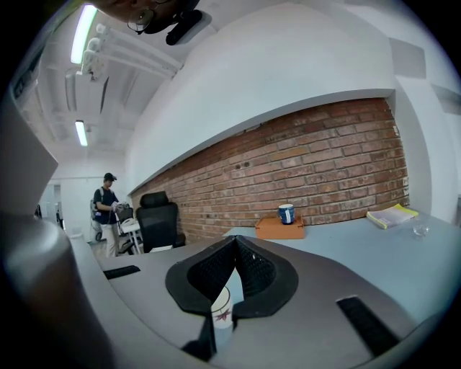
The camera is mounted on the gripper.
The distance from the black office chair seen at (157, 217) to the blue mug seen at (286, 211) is 52.2 in.
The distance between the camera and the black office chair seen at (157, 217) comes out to 42.9 in.
